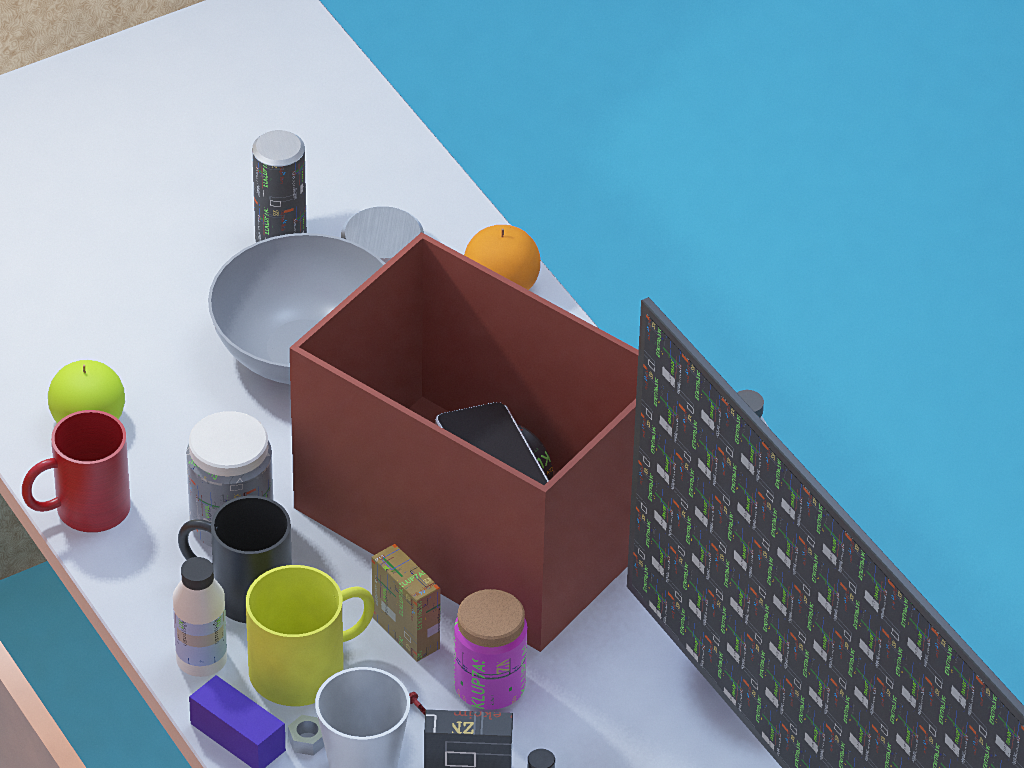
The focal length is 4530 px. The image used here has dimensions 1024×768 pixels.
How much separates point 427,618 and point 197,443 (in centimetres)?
28.0

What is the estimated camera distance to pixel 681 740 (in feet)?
13.769

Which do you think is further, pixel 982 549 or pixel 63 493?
pixel 982 549

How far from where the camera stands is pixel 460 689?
4.213 metres

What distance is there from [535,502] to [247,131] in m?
0.801

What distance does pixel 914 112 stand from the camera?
5966mm

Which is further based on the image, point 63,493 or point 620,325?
point 620,325

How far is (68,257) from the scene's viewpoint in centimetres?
463.6

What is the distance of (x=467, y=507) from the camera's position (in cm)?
420.6

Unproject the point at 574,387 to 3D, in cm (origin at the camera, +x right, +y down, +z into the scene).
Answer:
(6.0, 0.3, 433.1)

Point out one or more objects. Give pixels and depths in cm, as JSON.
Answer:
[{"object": "can", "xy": [279, 184], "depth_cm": 456.5}, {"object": "jar", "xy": [226, 464], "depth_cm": 427.1}]

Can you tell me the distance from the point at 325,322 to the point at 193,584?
286 mm

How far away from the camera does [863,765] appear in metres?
3.838

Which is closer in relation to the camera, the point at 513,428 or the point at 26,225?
the point at 513,428

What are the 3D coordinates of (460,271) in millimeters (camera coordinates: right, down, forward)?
(-49, -108, 4338)

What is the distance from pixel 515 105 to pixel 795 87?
373 millimetres

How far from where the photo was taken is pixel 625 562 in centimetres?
434.0

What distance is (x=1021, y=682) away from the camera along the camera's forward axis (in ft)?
17.300
